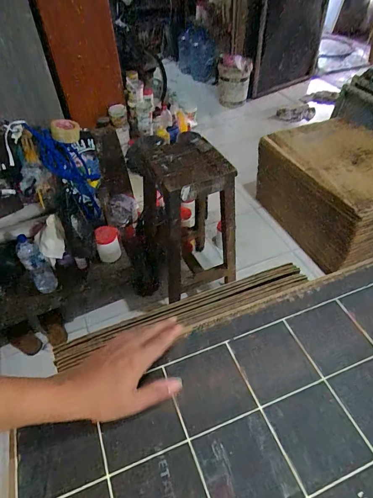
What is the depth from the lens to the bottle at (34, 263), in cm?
137.4
